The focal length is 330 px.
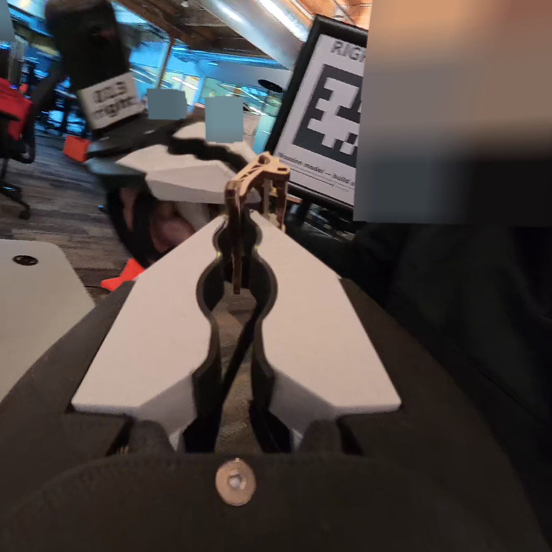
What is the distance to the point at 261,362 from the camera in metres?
0.07

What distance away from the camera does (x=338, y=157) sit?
2.121ft

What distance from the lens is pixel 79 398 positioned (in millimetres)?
63

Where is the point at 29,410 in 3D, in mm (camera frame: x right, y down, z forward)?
(-46, 25, 60)

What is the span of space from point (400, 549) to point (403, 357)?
36mm

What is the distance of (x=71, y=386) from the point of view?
6.4 cm

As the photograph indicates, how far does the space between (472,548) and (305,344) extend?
40mm

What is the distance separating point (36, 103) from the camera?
185.1 centimetres

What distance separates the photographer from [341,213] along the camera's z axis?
2.225ft

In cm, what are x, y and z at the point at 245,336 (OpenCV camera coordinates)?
(-7.6, 13.5, 78.4)

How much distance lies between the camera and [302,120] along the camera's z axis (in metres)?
0.63

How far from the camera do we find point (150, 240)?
20.5 centimetres

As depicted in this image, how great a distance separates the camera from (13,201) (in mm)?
2235

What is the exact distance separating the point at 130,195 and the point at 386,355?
19.2 cm

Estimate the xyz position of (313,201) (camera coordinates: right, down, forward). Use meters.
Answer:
(0.072, -0.154, 0.679)
